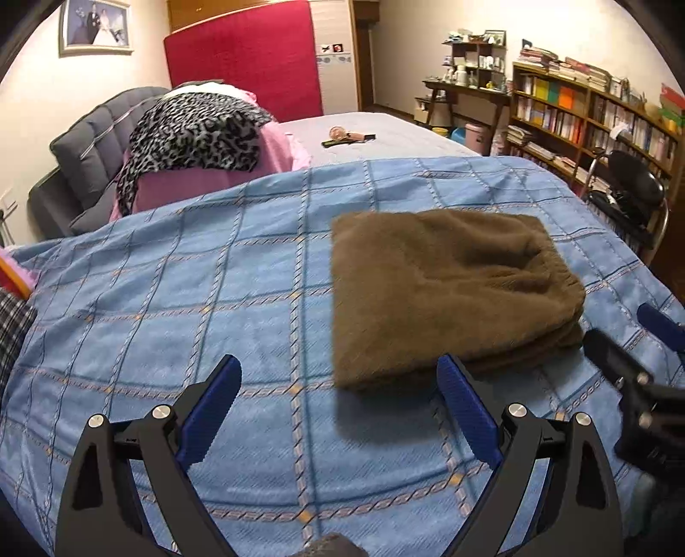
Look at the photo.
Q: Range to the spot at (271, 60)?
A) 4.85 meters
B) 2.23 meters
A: B)
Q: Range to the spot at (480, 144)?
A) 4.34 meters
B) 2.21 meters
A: B)
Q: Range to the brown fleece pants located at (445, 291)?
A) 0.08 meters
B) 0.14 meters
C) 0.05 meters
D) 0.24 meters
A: D)
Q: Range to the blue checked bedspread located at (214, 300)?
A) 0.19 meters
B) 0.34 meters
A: B)
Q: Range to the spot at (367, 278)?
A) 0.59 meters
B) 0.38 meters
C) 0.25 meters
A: C)
